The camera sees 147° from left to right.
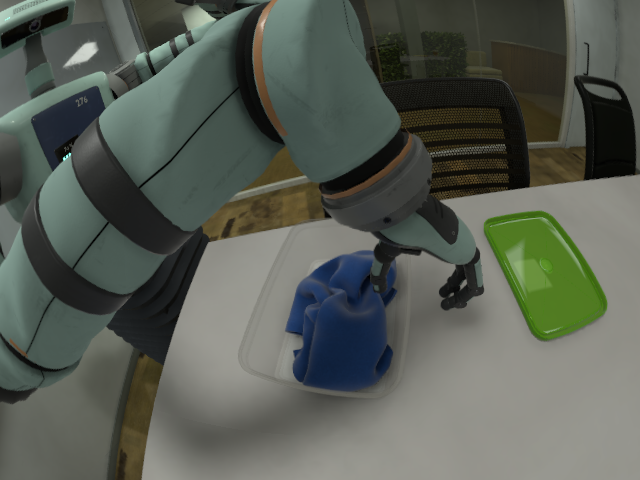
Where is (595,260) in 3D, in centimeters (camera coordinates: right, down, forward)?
(44.9, 3.3, 22.4)

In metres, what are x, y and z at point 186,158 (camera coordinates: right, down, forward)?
(-0.043, -0.026, 0.069)

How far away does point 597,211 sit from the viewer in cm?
27.9

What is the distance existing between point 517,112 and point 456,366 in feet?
1.671

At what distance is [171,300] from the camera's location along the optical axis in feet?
1.446

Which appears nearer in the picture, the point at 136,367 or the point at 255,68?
the point at 255,68

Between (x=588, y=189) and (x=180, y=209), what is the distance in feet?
2.363

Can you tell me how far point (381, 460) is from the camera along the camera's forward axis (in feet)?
0.555

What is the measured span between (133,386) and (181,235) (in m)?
1.648

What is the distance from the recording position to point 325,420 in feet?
0.701

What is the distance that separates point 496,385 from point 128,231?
12.60 inches

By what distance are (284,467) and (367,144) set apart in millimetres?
292

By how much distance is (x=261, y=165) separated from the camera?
0.348 ft

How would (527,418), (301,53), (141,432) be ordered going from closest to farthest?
(301,53) < (527,418) < (141,432)

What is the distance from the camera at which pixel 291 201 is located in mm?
1943

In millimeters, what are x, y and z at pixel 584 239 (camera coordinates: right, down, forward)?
(460, -1, 257)

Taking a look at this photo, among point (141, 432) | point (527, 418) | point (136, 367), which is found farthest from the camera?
point (136, 367)

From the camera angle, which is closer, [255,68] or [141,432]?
[255,68]

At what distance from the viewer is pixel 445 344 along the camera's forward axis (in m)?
0.241

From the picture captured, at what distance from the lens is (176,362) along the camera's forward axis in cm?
29.7

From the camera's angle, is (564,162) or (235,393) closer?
(235,393)

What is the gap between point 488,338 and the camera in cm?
22.7

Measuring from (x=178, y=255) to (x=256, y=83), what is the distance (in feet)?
1.639
